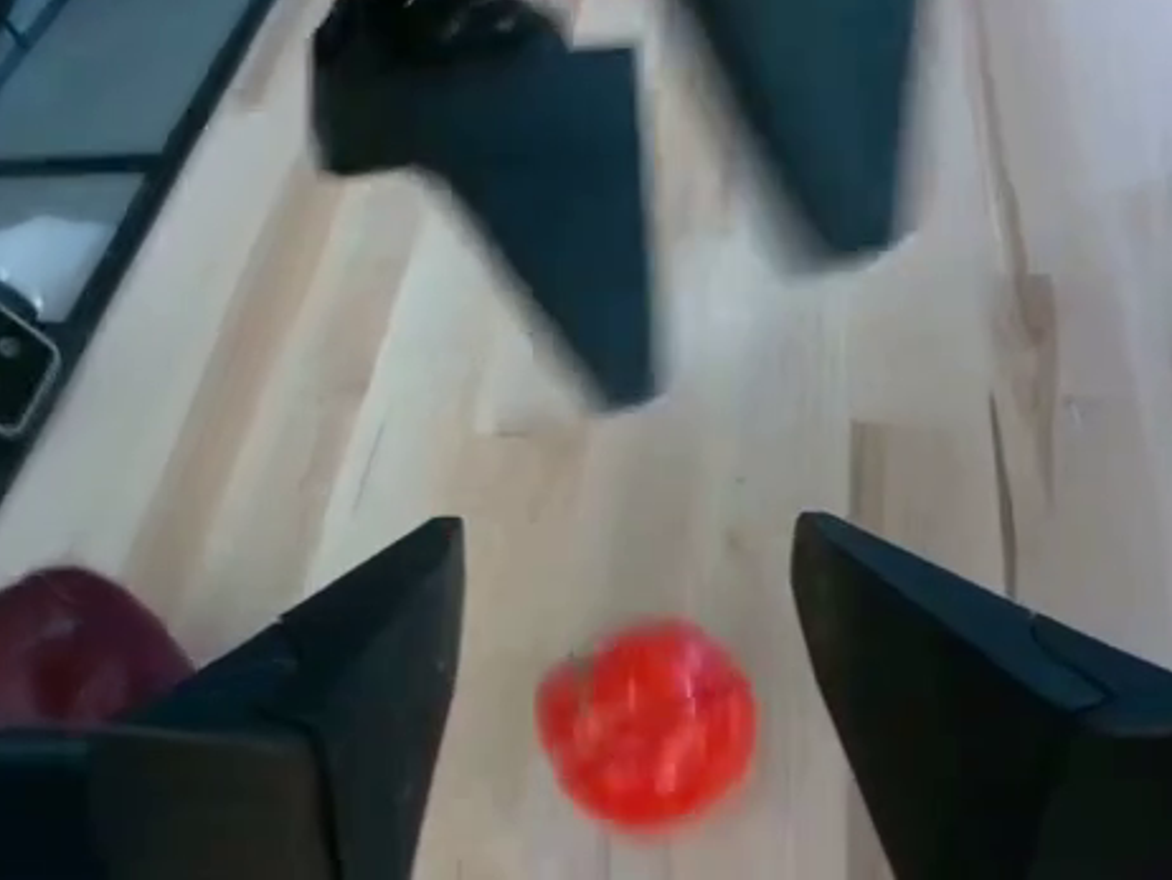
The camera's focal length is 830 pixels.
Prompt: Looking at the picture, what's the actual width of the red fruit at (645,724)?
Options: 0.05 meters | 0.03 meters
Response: 0.05 meters

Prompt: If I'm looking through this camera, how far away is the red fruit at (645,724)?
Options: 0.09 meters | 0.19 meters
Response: 0.19 meters

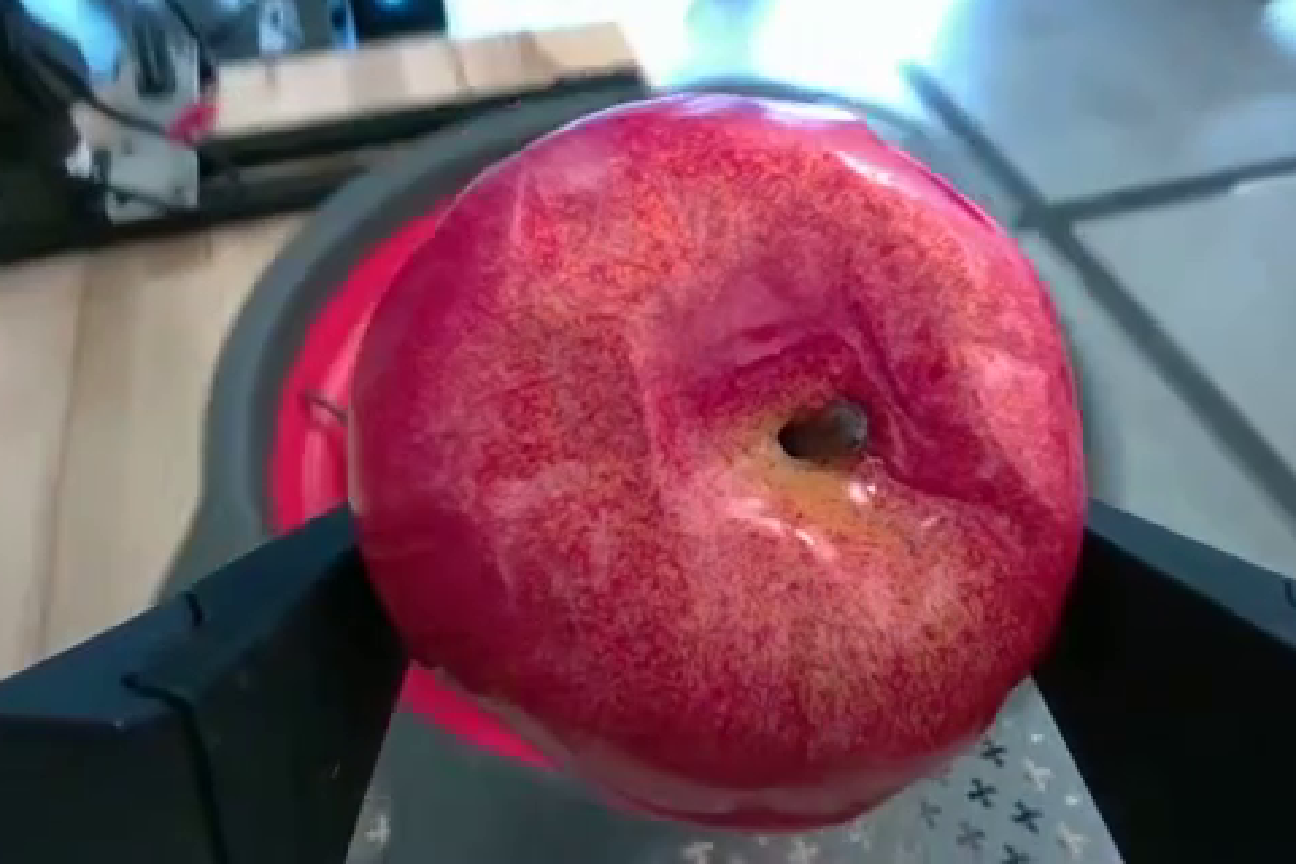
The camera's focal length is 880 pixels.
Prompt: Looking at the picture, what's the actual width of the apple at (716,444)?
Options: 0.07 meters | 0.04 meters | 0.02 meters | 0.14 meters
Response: 0.07 meters

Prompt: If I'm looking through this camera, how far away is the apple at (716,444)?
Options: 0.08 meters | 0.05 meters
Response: 0.08 meters

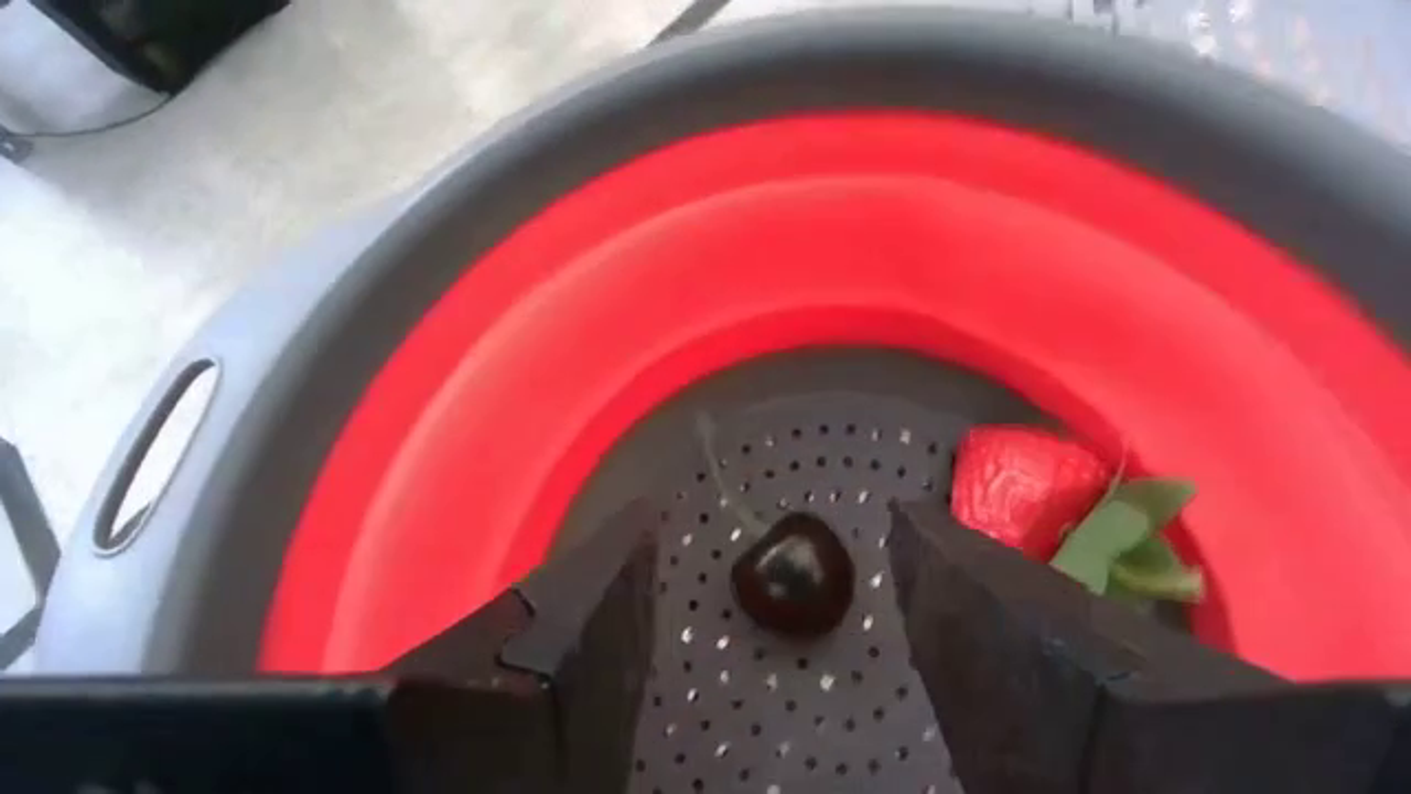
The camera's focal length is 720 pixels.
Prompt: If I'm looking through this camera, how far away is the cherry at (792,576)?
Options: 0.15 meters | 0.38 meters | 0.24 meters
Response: 0.15 meters

